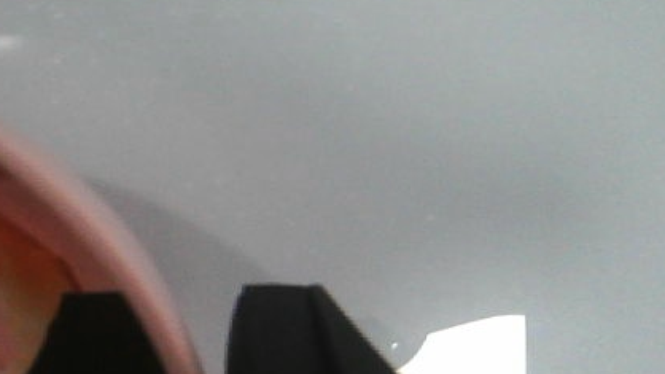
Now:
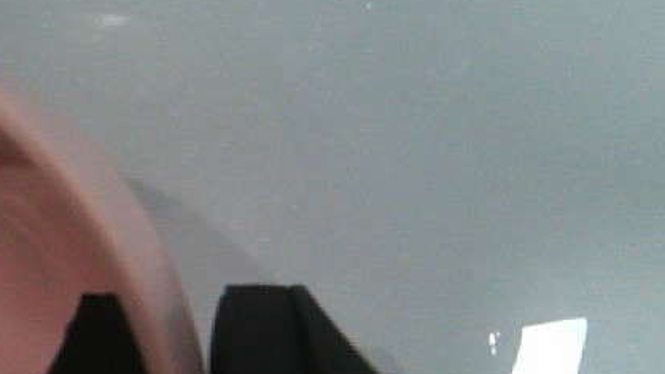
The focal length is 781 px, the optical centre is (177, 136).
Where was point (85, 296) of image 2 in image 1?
on the gripper
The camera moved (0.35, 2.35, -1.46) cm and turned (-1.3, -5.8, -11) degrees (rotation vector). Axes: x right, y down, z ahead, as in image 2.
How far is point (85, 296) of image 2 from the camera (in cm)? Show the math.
Match in image 1: it moves with the camera, so can't triangulate
Estimated depth ≈ 10.7 cm
